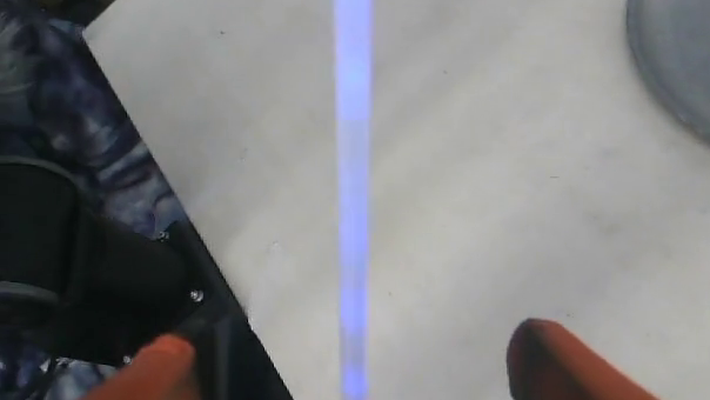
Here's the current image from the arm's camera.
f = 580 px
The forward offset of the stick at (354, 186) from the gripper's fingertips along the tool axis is 33.3 cm.
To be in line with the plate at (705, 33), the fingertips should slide 21.8 cm right.
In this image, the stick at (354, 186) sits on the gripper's left.
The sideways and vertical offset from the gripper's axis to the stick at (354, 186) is 1.2 cm left and 7.0 cm down.
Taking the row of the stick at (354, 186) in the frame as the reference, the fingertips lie below it.
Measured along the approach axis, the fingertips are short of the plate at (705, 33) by 29.1 cm.
